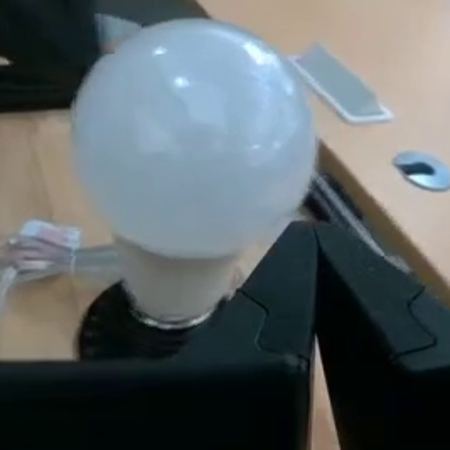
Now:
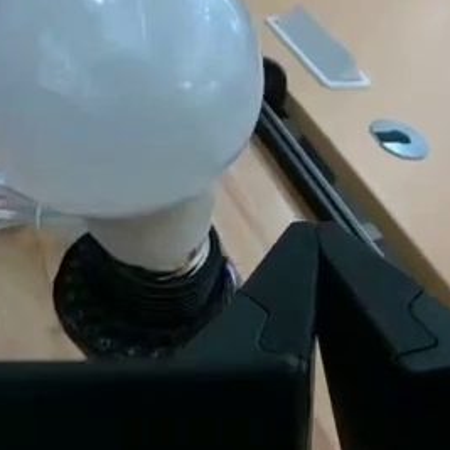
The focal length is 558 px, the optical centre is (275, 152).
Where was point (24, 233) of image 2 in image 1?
[60, 282]
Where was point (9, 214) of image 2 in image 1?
[45, 265]
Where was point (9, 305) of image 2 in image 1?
[45, 353]
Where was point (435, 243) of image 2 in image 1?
out of view
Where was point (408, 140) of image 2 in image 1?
[433, 171]
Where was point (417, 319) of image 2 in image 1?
on the gripper
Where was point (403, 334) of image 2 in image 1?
on the gripper
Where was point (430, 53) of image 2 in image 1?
out of view
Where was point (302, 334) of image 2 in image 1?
on the gripper
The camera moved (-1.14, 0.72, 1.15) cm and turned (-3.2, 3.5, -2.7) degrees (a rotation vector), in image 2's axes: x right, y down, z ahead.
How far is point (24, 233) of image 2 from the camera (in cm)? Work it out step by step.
Same point in image 1: (60, 282)
Lens distortion: small
With the camera's turn undone = (60, 282) rotated by (3.2, -3.5, 2.7) degrees = (17, 241)
Shift in y = 241 - 233 = 8 px, too small to triangulate
Depth by eye ≈ 39.7 cm
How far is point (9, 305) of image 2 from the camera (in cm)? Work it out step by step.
Same point in image 1: (45, 353)
Lens distortion: small
With the camera's turn undone = (45, 353) rotated by (3.2, -3.5, 2.7) degrees = (0, 312)
Shift in x = 0 - 9 = -9 px, too small to triangulate
Depth by eye ≈ 35.2 cm
